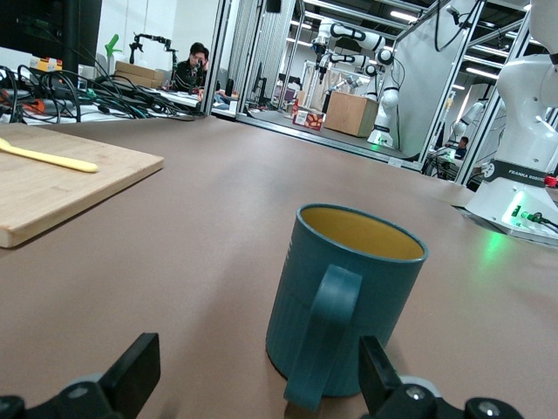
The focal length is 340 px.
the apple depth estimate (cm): not in frame
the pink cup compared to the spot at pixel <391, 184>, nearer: not in frame
camera range to the spot at pixel <196, 257> (cm): 31.4
the spot at pixel <180, 120> range from camera (cm): 116.0
